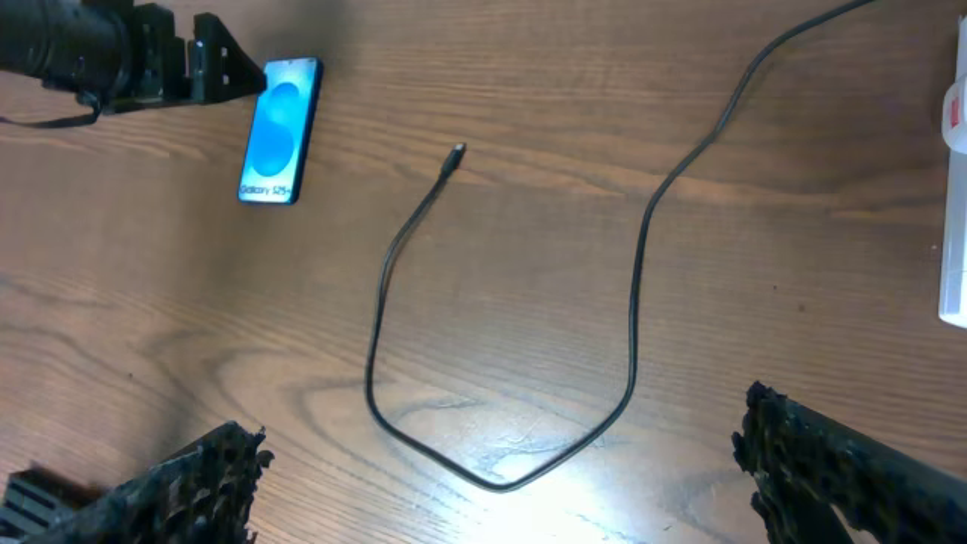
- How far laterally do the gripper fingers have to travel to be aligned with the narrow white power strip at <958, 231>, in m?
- 0.289 m to the right
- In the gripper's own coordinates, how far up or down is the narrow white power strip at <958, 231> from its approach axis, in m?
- 0.030 m down
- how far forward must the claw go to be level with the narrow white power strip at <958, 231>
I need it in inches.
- 8.2 in
